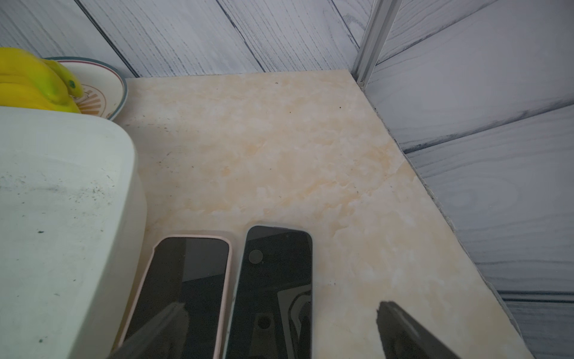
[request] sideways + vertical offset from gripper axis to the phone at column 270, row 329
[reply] left by 1.2 cm / down by 8.7 cm
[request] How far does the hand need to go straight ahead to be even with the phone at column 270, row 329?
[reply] 3.9 cm
